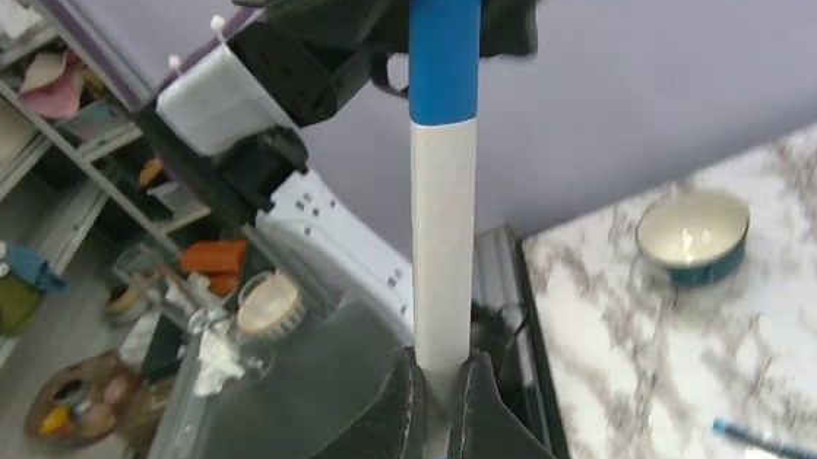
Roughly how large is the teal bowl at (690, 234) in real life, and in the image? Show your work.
Actual size ~ 11.1 cm
Opposite edges: (636, 238), (746, 238)
Size in pixels = 746 - 636 = 110 px
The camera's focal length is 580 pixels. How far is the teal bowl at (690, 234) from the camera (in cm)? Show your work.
Distance from the camera = focal length * actual size / size in pixels = 580 * 11.1 / 110 = 58.5 cm
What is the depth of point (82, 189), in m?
2.517
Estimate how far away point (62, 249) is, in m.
2.171
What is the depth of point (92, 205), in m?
2.365
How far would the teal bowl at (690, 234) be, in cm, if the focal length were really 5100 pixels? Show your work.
Distance from the camera = focal length * actual size / size in pixels = 5100 * 11.1 / 110 = 514.6 cm
